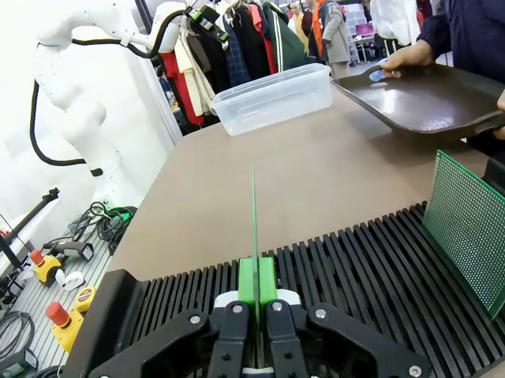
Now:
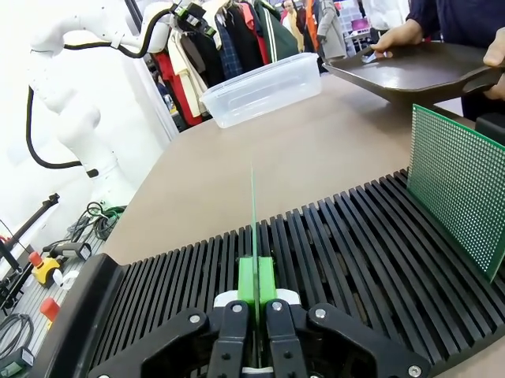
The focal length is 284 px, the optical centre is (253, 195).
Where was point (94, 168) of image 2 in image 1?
[98, 168]
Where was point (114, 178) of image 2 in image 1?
[119, 178]
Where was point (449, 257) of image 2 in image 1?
[457, 293]
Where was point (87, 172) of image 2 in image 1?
[91, 171]
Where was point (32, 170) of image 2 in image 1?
[31, 162]
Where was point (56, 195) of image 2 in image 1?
[56, 190]
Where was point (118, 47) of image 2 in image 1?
[128, 45]
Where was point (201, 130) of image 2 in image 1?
[208, 135]
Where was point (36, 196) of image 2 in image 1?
[34, 187]
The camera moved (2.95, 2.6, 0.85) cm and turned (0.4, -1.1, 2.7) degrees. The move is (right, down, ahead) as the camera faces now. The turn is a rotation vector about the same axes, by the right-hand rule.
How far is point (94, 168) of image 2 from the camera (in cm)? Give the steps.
In image 1: (98, 168)
Lens distortion: too large to triangulate
Estimated depth ~ 81.0 cm
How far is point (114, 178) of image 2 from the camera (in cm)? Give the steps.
In image 1: (119, 178)
Lens distortion: too large to triangulate
Estimated depth ~ 84.5 cm
